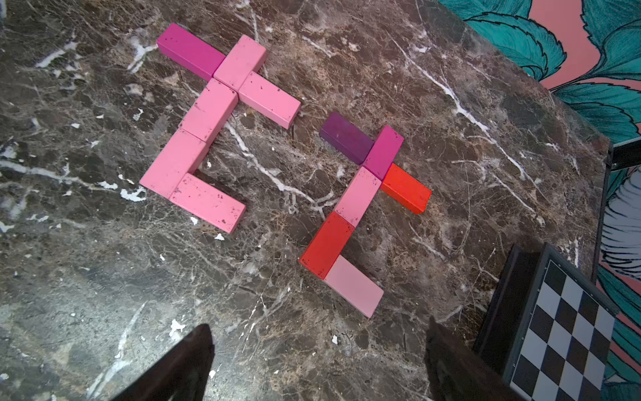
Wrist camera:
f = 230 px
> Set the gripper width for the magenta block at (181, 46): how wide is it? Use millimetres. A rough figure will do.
32 mm
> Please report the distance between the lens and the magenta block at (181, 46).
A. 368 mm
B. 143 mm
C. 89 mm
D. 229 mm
D
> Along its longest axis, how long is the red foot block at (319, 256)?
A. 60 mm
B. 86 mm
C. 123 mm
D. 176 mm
A
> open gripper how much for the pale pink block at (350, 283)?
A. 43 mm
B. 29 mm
B
